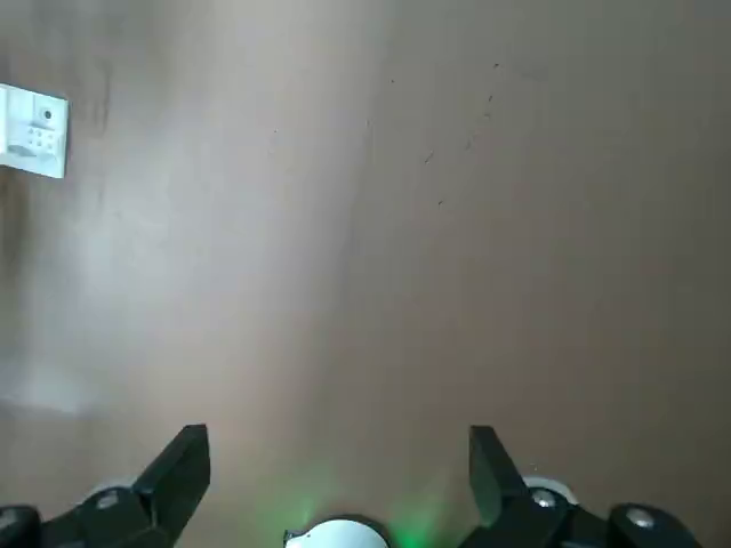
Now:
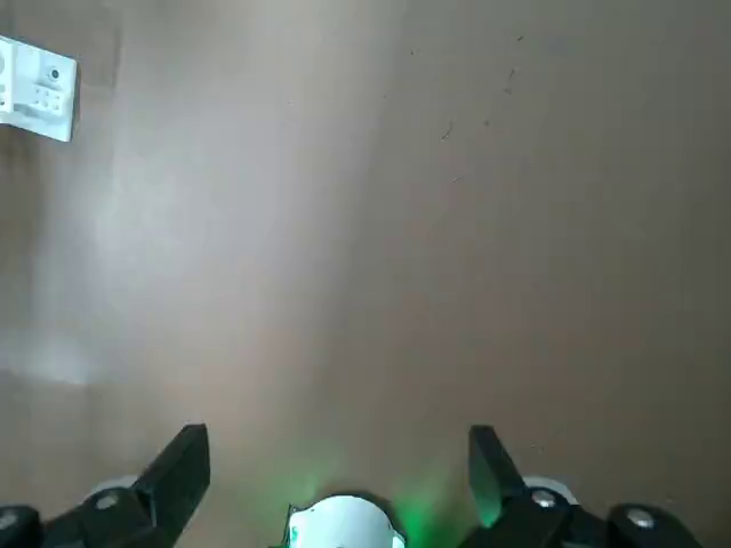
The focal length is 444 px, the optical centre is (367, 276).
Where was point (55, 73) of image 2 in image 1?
[48, 114]
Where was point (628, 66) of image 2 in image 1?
[600, 89]
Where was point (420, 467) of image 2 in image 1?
[416, 488]
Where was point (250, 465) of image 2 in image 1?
[246, 491]
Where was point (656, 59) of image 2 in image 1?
[626, 82]
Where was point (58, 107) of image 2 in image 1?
[51, 146]
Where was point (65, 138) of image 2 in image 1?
[59, 175]
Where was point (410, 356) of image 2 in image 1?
[401, 377]
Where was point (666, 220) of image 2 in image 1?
[646, 236]
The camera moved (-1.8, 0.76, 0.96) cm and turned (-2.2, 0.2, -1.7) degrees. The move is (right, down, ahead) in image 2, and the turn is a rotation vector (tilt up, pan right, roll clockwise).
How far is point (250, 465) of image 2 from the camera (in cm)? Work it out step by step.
In image 1: (246, 491)
Lens distortion: small
Corrected for the turn = (246, 491) rotated by (2.2, -0.2, 1.7) degrees = (240, 467)
Disparity in x = 240 - 250 = -10 px
Pixels from centre = 240 - 367 = -127 px
Depth = (focal length * move right - pixels from centre * move ahead) / disparity = (444 * (-1.8) - (-127) * 0.96) / (-10) = (-799.2 - (-121.92)) / (-10) = -677.28 / (-10) = 67.7 cm
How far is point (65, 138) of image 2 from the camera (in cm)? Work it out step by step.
In image 1: (59, 175)
Lens distortion: small
Corrected for the turn = (59, 175) rotated by (2.2, -0.2, 1.7) degrees = (57, 147)
Disparity in y = 147 - 138 = 9 px, too small to triangulate
Depth: about 55.8 cm
